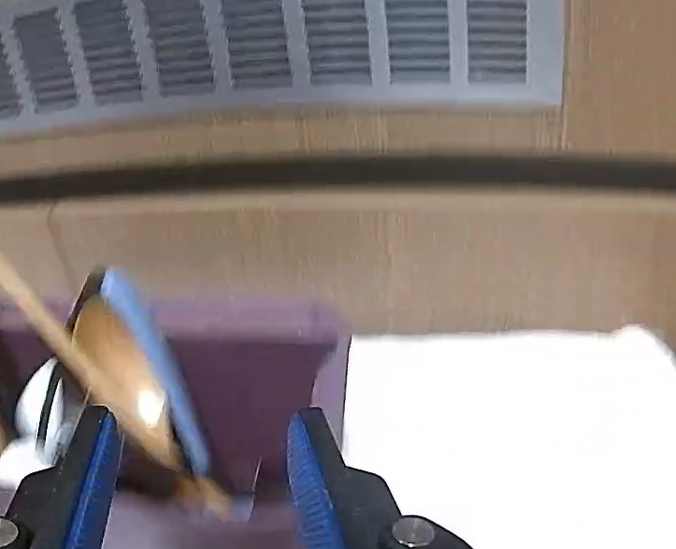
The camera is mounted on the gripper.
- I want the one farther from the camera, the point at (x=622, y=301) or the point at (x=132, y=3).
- My answer is the point at (x=622, y=301).
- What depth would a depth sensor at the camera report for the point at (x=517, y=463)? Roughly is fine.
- Depth: 28 cm.
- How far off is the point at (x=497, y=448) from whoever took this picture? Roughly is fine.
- Around 29 cm.
